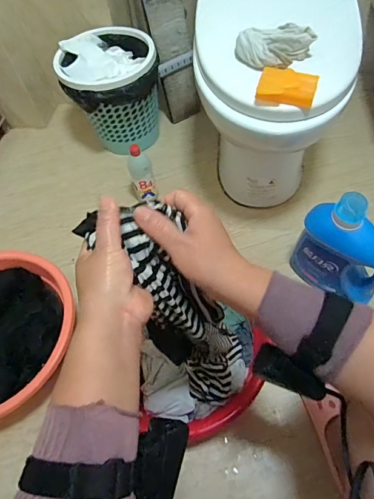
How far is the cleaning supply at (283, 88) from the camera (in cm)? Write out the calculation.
Edges: (257, 84), (316, 92)
Physical size ≈ 10.6 cm
Size in pixels = √((316 - 257)² + (92 - 84)²) = 60 px
Focal length ≈ 370 px
Distance = focal length × physical size / size in pixels = 370 × 10.6 / 60 = 65.4 cm
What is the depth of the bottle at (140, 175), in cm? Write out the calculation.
Edges: (134, 144), (146, 198)
Physical size ≈ 14.9 cm
Size in pixels = √((146 - 134)² + (198 - 144)²) = 55 px
Distance = focal length × physical size / size in pixels = 370 × 14.9 / 55 = 100.2 cm
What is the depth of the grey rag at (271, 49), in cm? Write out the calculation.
Edges: (235, 49), (317, 38)
Physical size ≈ 16.0 cm
Size in pixels = √((317 - 235)² + (49 - 38)²) = 83 px
Distance = focal length × physical size / size in pixels = 370 × 16.0 / 83 = 71.3 cm
